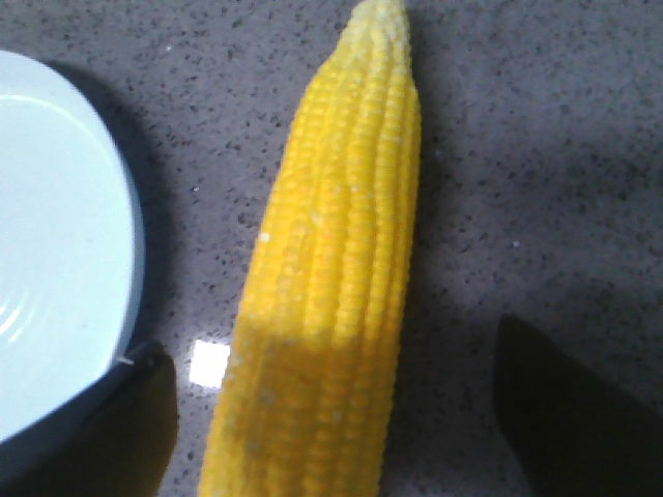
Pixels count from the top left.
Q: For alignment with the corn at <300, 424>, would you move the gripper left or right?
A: left
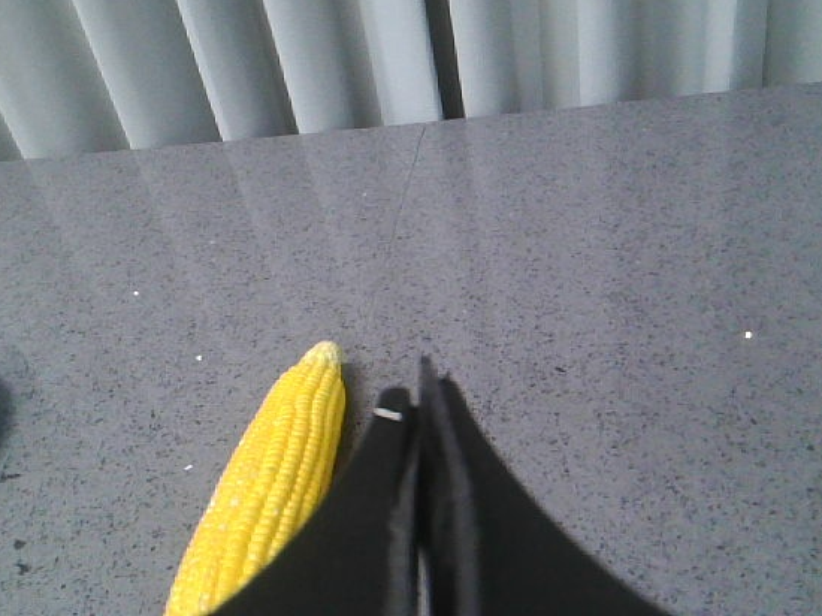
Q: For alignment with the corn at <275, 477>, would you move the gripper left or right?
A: left
